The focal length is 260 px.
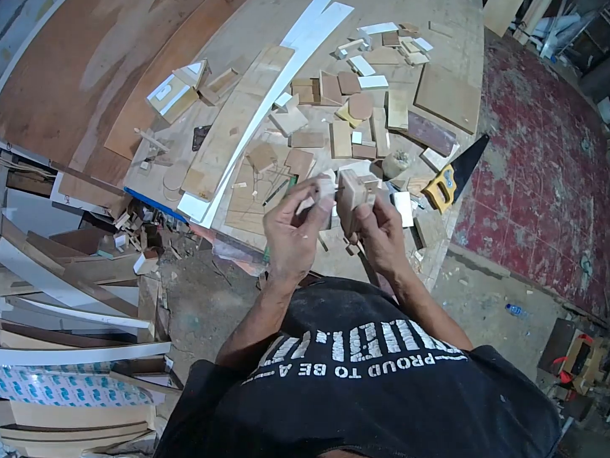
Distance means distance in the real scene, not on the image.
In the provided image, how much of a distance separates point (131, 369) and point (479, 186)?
2494 mm

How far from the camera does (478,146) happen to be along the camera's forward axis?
0.754m

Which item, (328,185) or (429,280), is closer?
(328,185)

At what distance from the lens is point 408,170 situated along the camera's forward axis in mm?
746

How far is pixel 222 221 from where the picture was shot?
757 mm

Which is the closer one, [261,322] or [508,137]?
[261,322]

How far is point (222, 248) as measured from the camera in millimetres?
812

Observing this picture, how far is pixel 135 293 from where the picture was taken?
1.501 meters

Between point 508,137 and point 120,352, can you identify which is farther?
point 508,137

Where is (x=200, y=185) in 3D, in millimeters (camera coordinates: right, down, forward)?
(-318, -132, 733)

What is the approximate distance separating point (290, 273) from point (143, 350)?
1572 mm

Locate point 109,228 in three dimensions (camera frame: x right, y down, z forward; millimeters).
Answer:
(-1206, -19, 1261)

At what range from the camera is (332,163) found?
752mm

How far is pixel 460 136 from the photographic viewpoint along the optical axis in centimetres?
74.7

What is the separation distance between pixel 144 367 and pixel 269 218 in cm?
164.6

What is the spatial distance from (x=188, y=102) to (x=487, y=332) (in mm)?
2140

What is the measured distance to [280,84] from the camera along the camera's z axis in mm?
766

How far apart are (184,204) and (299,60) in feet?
2.044

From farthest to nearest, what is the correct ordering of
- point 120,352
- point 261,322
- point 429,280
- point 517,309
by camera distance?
point 517,309, point 120,352, point 429,280, point 261,322

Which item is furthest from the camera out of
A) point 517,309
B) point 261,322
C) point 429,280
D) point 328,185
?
point 517,309

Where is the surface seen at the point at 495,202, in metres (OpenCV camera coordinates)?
(1.220, -0.180, 1.331)

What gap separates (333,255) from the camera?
28.79 inches

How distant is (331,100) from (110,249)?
4.917ft
